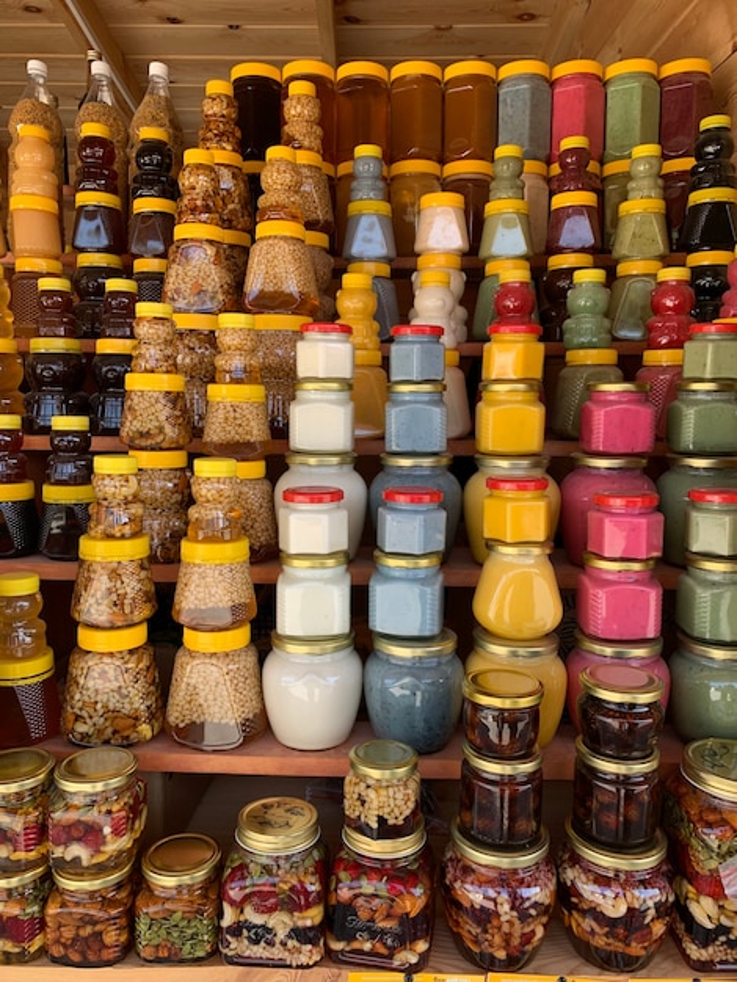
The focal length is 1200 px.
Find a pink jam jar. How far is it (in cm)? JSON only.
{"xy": [591, 485], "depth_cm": 109.4}
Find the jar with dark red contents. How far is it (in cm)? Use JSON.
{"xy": [615, 901], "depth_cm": 92.4}
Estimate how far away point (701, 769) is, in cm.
94.3
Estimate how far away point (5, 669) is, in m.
1.03
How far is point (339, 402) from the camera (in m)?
1.07
